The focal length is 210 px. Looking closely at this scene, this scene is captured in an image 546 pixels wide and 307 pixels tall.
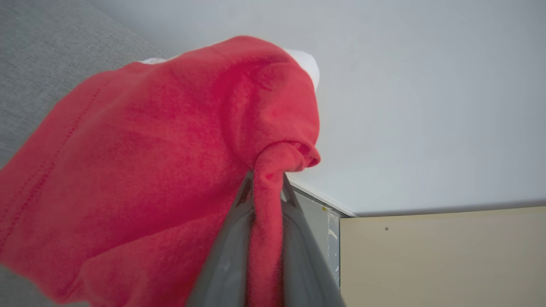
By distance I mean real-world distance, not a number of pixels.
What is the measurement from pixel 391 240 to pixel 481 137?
421 millimetres

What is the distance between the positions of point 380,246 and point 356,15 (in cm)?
67.6

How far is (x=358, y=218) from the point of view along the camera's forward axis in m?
0.78

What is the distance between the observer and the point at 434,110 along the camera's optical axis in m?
0.36

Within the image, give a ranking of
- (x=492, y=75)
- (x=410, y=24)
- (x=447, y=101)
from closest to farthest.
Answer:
(x=410, y=24) < (x=492, y=75) < (x=447, y=101)

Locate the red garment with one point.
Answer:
(149, 140)

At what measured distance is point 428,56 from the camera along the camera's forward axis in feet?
0.95

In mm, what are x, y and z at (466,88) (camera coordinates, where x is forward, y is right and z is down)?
(313, 300, -127)

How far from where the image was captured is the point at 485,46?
26.2cm

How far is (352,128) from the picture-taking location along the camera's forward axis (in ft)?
1.43

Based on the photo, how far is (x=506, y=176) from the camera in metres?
0.44

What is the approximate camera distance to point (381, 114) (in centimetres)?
39.2

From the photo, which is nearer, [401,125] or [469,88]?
[469,88]

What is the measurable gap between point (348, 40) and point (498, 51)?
0.20 meters

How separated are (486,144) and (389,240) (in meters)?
0.41

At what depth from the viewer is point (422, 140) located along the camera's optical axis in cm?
42.0

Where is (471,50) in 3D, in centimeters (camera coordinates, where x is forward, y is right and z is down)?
(27.1, 26.9, -16.2)

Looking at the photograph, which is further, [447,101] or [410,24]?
[447,101]
